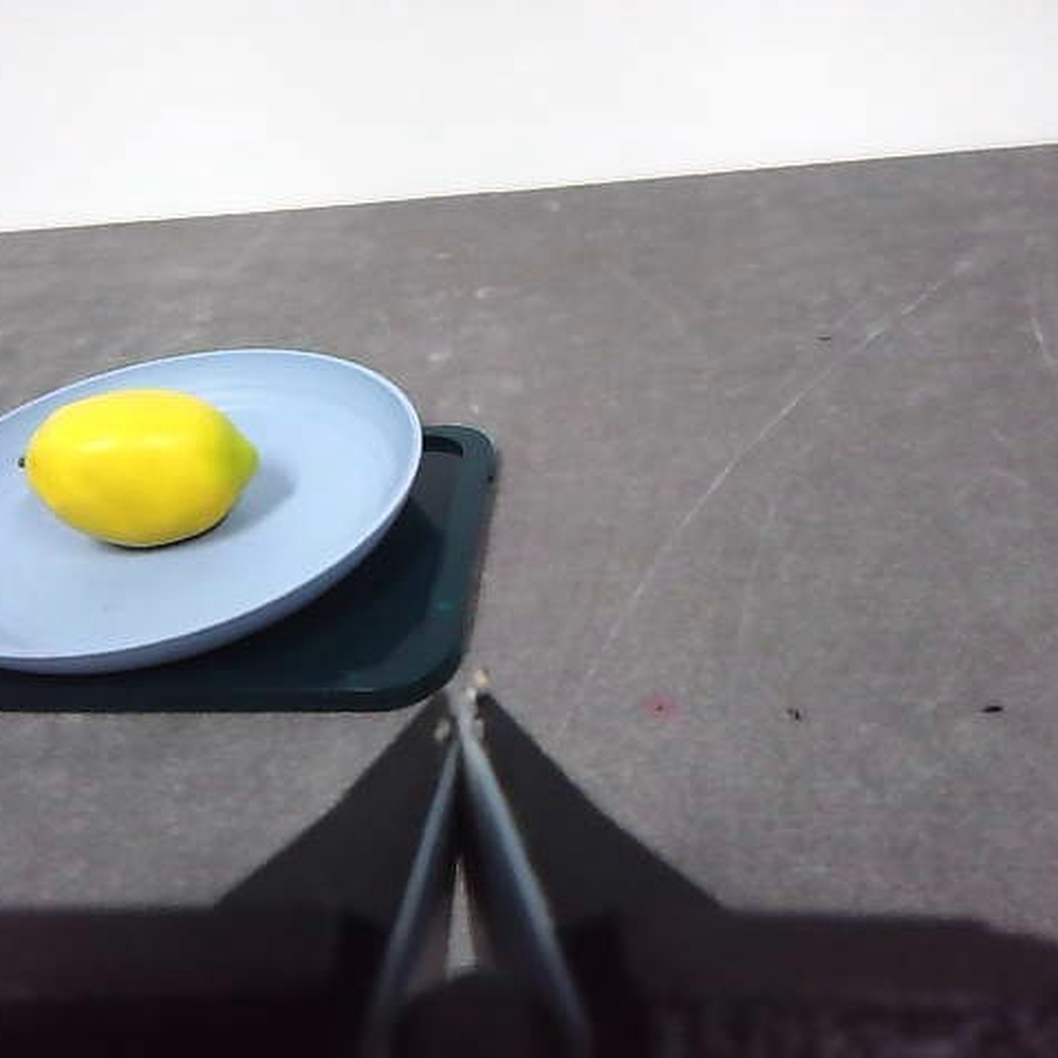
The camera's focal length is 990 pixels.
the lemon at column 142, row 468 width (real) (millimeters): 55
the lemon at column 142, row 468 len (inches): 3.1
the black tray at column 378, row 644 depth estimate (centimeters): 31.3
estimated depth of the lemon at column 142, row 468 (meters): 0.340
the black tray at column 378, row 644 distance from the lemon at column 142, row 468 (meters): 0.104
